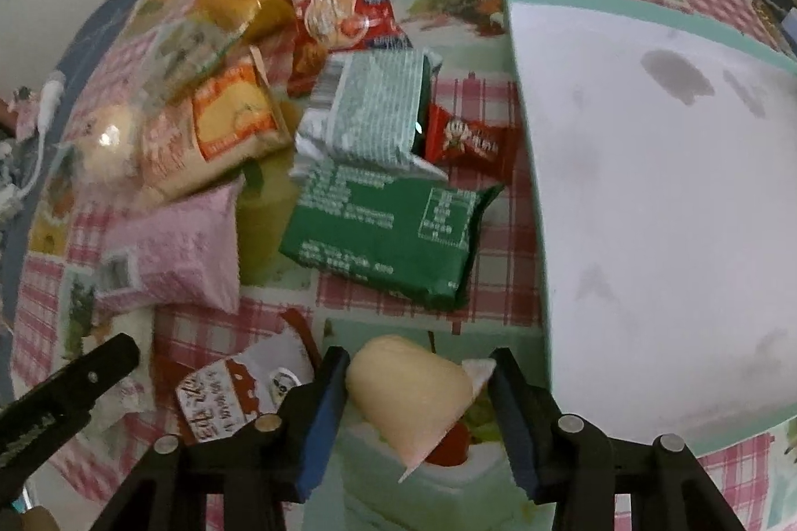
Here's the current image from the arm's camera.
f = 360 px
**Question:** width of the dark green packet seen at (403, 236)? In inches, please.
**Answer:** My estimate is 1.6 inches.

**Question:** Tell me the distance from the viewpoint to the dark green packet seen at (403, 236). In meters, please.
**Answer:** Looks like 0.125 meters.

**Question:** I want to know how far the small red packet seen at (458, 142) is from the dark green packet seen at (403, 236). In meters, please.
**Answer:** Just about 0.048 meters.

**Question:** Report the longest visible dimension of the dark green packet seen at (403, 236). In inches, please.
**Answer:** That's around 2.7 inches.

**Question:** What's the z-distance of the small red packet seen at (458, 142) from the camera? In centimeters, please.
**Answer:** The camera is 14.0 centimeters from the small red packet seen at (458, 142).

